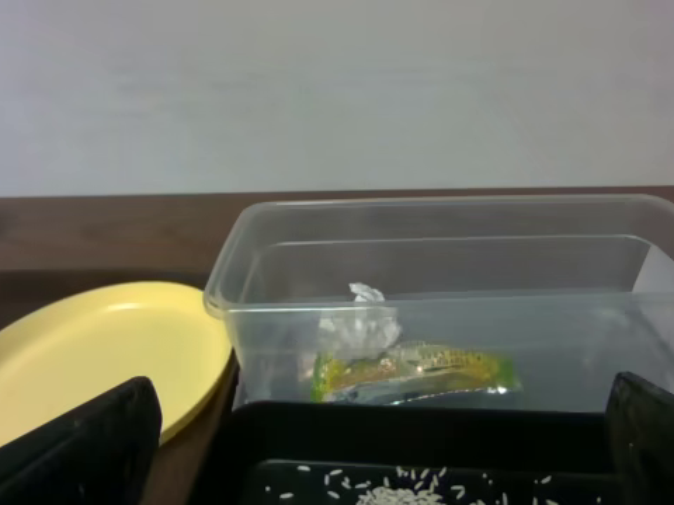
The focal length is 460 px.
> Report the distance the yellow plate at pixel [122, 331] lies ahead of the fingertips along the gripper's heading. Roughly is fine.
Approx. 0.23 meters.
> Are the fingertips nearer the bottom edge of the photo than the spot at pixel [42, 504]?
No.
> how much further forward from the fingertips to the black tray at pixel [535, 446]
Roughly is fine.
0.11 meters in the pointing direction.
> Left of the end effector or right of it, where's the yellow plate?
The yellow plate? left.
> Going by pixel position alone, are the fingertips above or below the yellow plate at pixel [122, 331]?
In the image, the fingertips are below the yellow plate at pixel [122, 331].
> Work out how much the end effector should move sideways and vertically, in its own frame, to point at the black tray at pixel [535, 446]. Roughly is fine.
In the gripper's frame, pointing the fingers straight at the black tray at pixel [535, 446] calls for a shift of 0.09 meters to the right and 0.13 meters down.
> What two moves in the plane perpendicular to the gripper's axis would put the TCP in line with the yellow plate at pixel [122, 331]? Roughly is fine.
The gripper should go 0.20 meters to the left and 0.14 meters down.
